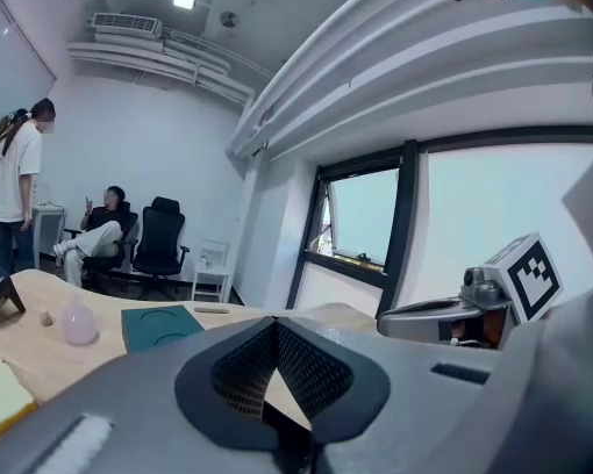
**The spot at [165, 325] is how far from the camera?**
28 centimeters.

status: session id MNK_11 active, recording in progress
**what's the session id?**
the session id is MNK_11.

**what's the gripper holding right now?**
nothing, it's empty

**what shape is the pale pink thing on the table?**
rounded, like a bulb

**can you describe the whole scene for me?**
it's a white room with pipes along the ceiling and dark-framed windows, seen over a gripper above a light wooden table with a few items on it. on the left, one person is standing and another is sitting in a black office chair, with an empty black chair beside them. a device with a black and white square marker is on the right.

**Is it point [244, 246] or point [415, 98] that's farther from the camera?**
Point [244, 246].

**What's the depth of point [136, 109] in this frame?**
143 centimeters.

